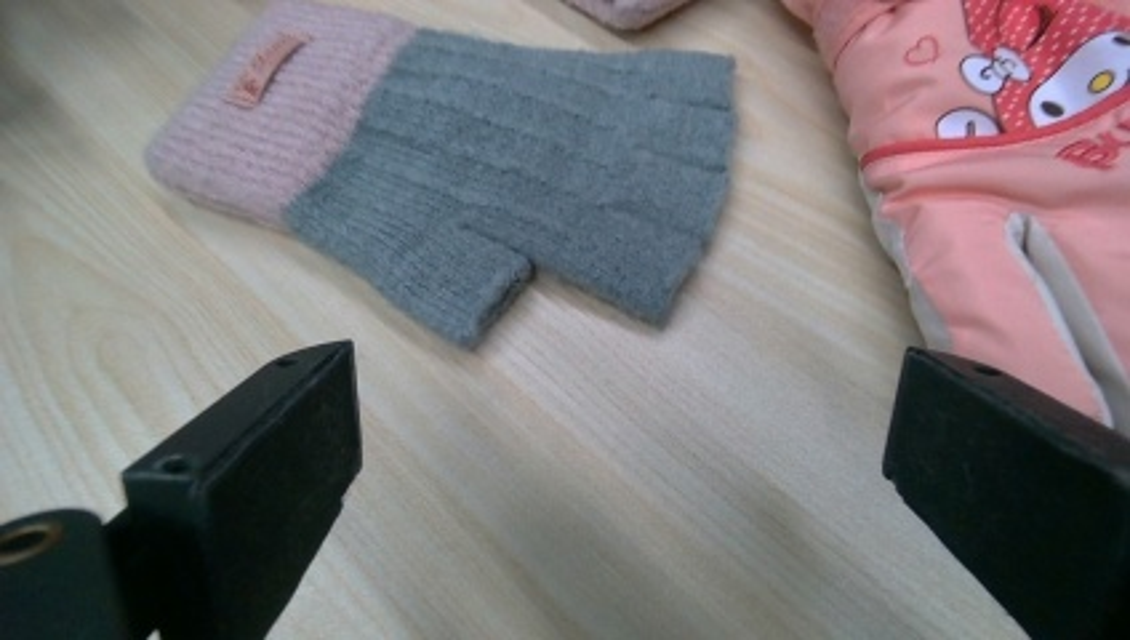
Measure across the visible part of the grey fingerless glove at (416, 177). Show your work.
Actual size ≈ 16.4 cm
Edge pixels: (151, 142), (716, 218)
Apparent size = √((716 − 151)² + (218 − 142)²) = 570 px
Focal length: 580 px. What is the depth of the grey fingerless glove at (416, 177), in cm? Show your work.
Depth = focal length × actual size / apparent size = 580 × 16.4 / 570 = 16.7 cm
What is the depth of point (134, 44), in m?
0.21
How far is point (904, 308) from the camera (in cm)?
14.1
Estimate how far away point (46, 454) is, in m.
0.14
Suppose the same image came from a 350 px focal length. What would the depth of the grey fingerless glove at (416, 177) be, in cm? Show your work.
Depth = focal length × actual size / apparent size = 350 × 16.4 / 570 = 10.1 cm
